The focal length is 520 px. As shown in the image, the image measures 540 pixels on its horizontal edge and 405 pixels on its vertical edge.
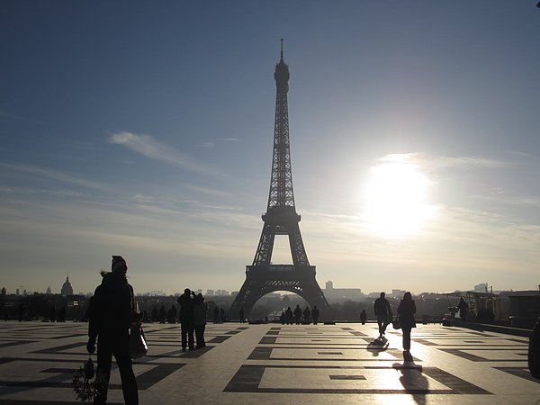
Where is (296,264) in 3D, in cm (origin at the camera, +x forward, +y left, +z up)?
(7250, -369, -857)

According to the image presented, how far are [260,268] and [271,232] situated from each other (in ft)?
20.0

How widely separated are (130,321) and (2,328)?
63.8ft

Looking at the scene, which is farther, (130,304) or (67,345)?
(67,345)

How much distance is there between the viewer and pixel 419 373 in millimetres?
10250

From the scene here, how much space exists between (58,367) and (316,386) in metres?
5.28

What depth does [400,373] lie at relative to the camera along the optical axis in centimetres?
1034

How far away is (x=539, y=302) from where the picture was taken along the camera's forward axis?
21.0 m

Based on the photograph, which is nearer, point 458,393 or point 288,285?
point 458,393

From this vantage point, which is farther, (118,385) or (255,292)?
(255,292)

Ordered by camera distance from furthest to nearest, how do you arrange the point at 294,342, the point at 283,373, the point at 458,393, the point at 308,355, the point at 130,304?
the point at 294,342 > the point at 308,355 > the point at 283,373 > the point at 458,393 > the point at 130,304

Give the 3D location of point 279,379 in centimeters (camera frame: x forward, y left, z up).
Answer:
(938, -17, -318)

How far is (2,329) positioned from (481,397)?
20692 millimetres

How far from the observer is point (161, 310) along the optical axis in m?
37.4

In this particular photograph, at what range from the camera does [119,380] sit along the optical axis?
903cm

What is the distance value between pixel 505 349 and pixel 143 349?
34.7 feet

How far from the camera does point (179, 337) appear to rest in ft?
63.3

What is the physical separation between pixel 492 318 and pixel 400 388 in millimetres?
21556

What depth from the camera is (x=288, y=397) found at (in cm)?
775

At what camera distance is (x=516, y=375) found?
10.0 m

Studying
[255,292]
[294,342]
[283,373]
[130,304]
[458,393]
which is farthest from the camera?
[255,292]

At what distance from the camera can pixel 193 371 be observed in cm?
1025

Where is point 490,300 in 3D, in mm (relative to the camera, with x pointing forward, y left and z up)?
(29047, -12260, -5441)
